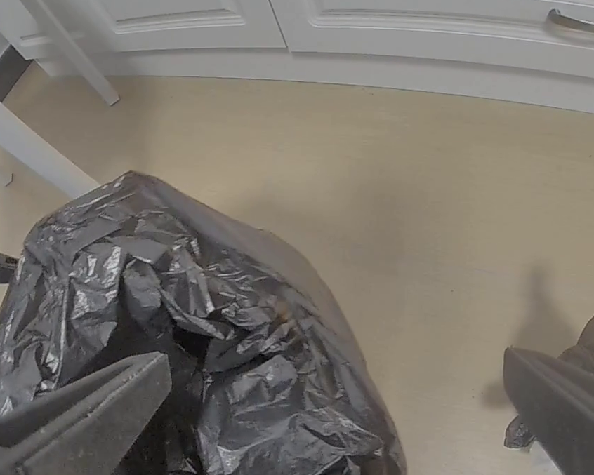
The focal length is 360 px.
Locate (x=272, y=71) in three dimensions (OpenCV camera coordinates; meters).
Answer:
(-0.045, -0.276, 0.569)

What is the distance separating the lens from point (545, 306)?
35.5cm

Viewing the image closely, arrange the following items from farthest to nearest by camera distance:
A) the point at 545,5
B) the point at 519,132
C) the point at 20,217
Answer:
1. the point at 20,217
2. the point at 519,132
3. the point at 545,5

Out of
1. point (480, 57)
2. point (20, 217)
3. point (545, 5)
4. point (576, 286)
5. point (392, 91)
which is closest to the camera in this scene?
point (545, 5)

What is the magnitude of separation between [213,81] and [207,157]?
6.86 inches

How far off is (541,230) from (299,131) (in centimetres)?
36.5

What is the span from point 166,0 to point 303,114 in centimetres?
28.1

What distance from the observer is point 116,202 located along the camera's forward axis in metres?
0.184

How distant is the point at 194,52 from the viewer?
0.581 metres

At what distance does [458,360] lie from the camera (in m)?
0.366

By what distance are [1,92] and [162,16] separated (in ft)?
2.672

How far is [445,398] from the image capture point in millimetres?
357

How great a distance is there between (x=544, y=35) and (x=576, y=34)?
3.8 centimetres

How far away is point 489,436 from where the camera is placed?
1.078 feet

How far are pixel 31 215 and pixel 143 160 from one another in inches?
11.16

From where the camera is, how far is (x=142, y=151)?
0.624 metres

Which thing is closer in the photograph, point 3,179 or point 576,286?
point 576,286

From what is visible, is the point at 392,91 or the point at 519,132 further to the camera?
the point at 392,91

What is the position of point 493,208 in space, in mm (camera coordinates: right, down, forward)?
(242, -30, 412)

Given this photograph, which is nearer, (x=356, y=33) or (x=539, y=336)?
(x=539, y=336)

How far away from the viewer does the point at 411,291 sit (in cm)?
40.9

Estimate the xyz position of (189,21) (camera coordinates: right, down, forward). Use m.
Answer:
(-0.175, -0.332, 0.500)

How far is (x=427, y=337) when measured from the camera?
38.6 centimetres
